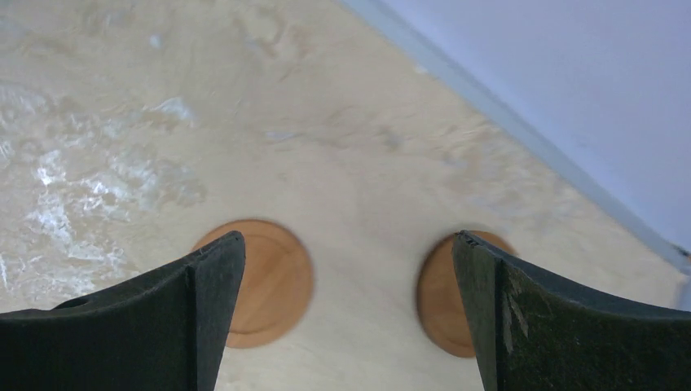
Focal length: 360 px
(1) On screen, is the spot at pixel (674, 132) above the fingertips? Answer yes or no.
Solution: Yes
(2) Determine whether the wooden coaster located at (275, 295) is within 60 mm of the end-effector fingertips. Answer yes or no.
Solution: No
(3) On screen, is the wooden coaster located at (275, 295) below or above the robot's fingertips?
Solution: Below
